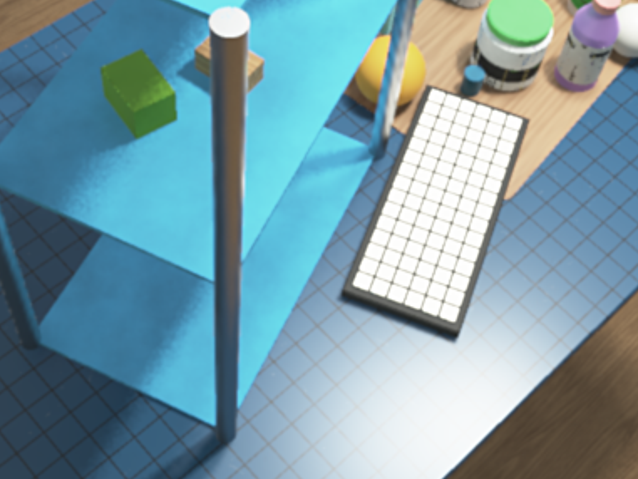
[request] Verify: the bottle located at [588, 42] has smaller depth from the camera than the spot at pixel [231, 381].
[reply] No
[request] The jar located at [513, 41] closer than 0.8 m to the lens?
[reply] No
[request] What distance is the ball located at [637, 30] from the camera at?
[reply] 1.30 m
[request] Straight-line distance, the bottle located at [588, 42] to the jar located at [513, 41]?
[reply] 0.09 m
